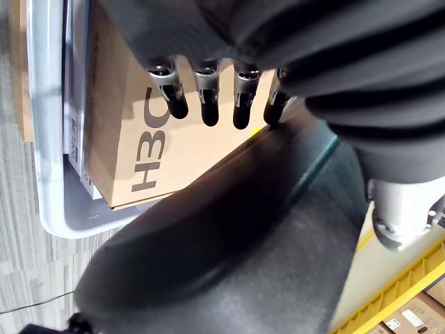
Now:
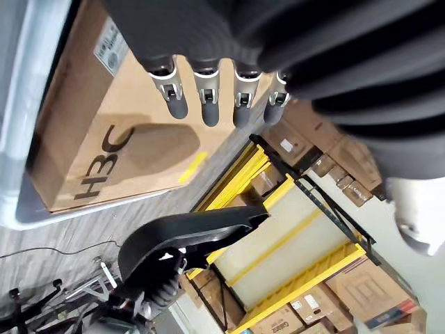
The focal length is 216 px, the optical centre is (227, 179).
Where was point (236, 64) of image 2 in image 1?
on the gripper
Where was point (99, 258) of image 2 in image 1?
hidden
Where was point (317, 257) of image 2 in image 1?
[407, 263]
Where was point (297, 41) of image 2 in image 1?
on the gripper
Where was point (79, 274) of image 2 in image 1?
hidden
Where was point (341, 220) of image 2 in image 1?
hidden
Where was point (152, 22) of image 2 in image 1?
on the gripper
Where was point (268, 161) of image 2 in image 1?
hidden
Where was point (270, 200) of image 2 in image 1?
hidden
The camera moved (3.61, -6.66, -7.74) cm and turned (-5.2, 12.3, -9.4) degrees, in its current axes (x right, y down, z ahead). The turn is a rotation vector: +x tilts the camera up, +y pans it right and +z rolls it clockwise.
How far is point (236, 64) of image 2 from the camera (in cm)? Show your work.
Match in image 1: it moves with the camera, so can't triangulate
Estimated depth ~ 9.8 cm
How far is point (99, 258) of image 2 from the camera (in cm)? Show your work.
Match in image 1: hidden, so can't triangulate
Estimated depth ~ 180.6 cm
